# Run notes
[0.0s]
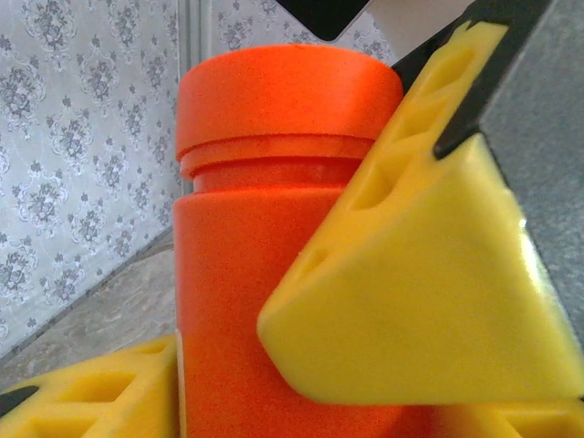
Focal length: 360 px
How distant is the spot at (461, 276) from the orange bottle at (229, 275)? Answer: 0.036 m
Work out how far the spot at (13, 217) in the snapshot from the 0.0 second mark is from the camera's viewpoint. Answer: 0.401 m
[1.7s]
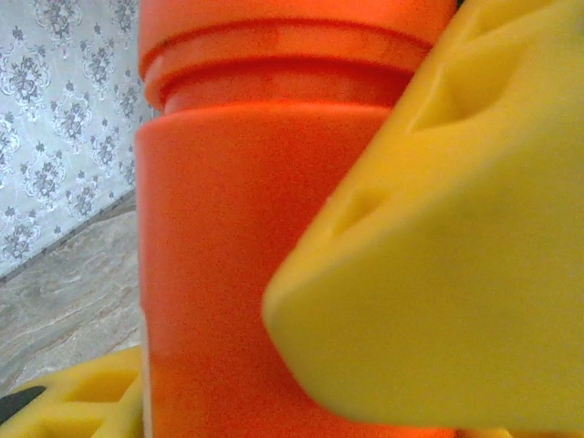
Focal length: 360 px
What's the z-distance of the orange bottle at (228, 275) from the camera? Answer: 0.043 m
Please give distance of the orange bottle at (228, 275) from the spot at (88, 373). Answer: 0.045 m
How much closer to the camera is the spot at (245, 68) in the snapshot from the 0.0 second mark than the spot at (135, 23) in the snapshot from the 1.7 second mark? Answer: 0.475 m
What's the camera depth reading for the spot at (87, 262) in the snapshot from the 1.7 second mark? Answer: 0.496 m
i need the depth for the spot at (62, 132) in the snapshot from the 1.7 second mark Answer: 0.470 m
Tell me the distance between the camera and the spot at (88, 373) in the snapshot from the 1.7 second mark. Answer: 0.067 m
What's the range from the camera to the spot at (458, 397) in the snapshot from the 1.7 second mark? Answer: 0.032 m
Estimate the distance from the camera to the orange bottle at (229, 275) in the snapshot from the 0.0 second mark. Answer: 0.060 m
